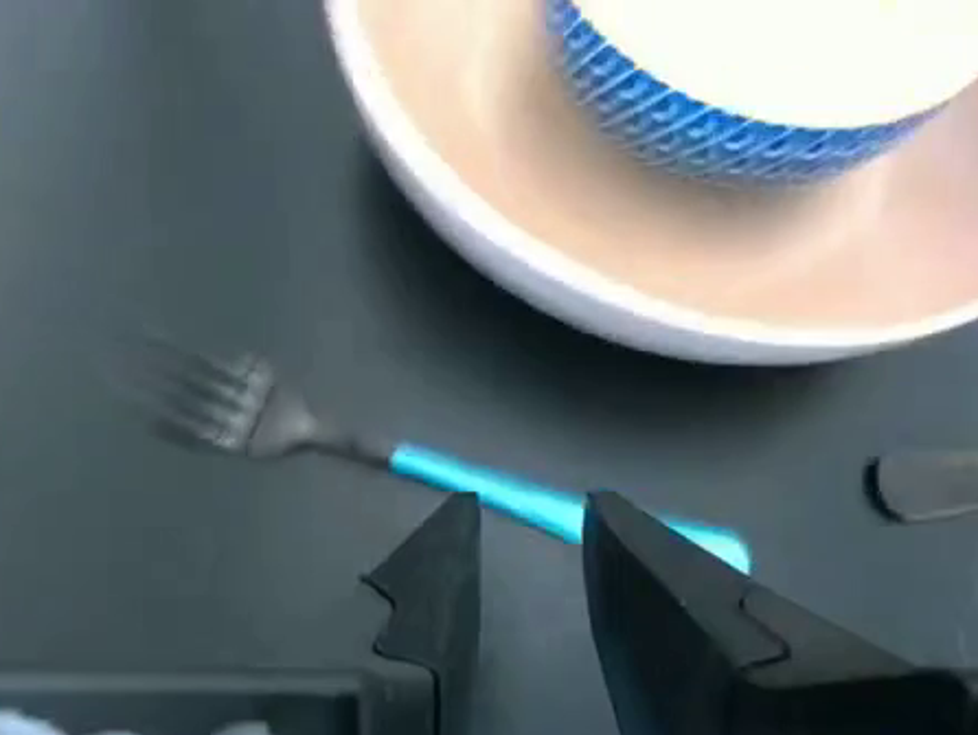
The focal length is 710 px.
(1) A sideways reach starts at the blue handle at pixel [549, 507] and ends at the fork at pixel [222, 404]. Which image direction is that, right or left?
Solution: Left.
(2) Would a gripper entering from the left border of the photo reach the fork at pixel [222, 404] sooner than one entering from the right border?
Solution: Yes.
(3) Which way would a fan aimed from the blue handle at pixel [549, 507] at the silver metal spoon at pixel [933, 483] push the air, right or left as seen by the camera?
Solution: Right.
